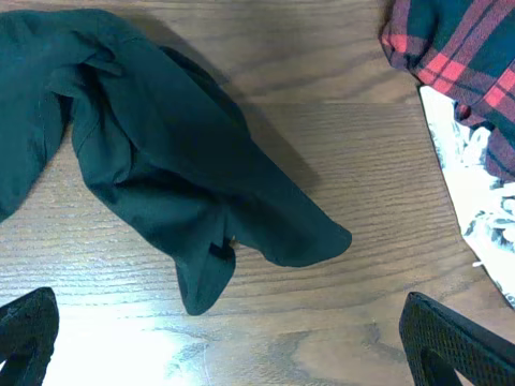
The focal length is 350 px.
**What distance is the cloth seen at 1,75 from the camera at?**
Roughly 24.4 centimetres.

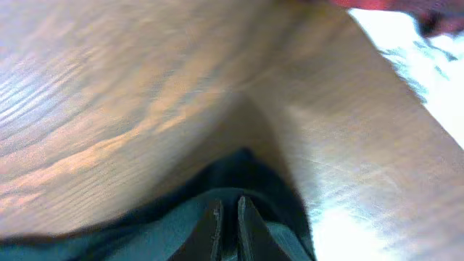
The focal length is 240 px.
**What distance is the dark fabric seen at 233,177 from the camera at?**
Roughly 18.0 centimetres.

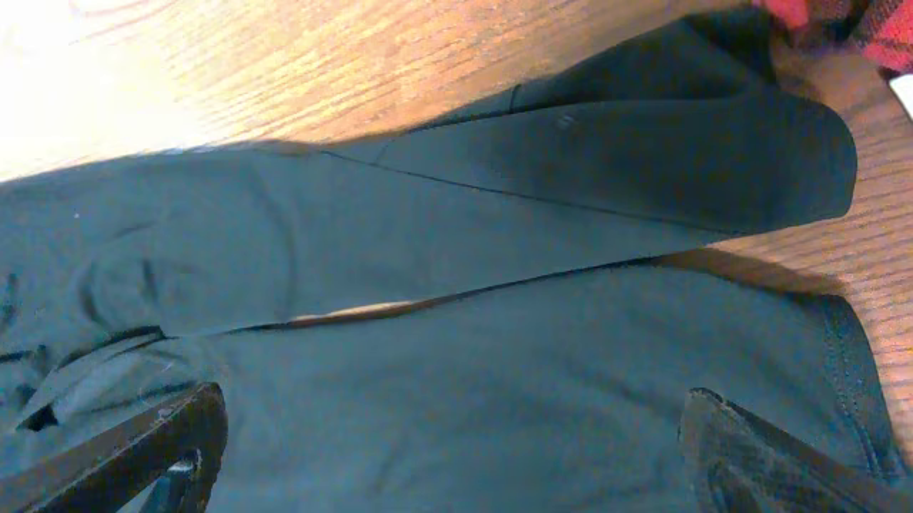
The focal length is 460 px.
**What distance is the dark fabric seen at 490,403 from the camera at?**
Roughly 21.4 centimetres.

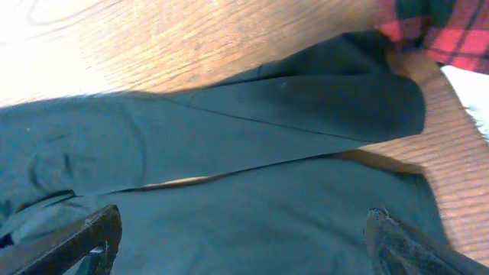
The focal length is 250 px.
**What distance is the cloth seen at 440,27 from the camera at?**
Roughly 14.6 centimetres.

